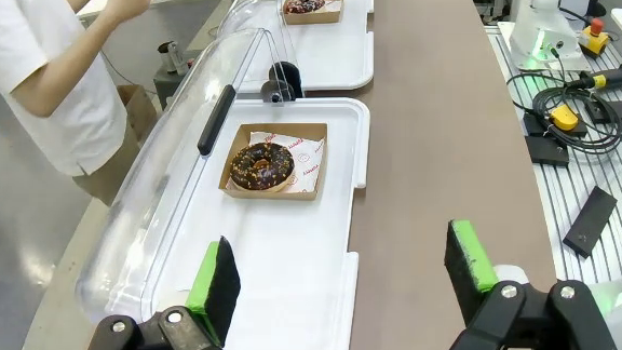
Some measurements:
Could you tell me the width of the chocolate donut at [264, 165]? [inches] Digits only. 3.5
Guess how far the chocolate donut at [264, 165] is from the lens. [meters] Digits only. 0.555
